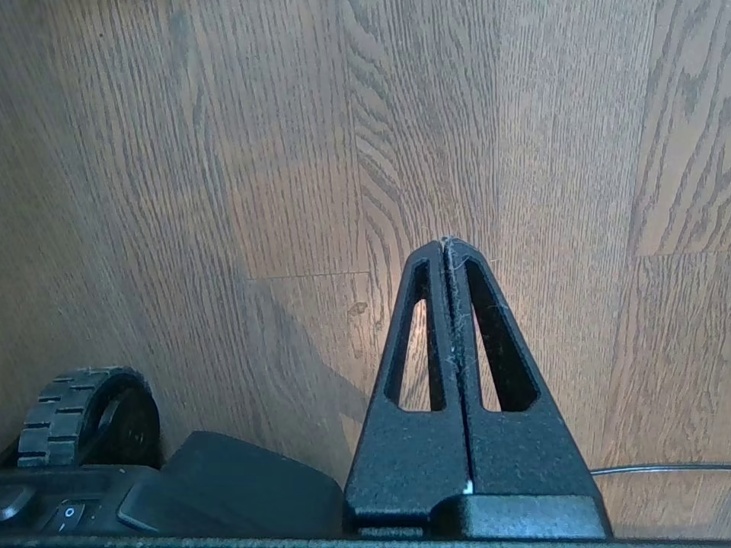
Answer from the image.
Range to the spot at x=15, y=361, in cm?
56.1 cm
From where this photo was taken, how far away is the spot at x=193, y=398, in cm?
56.1 cm
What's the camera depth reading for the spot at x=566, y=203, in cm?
43.3 cm
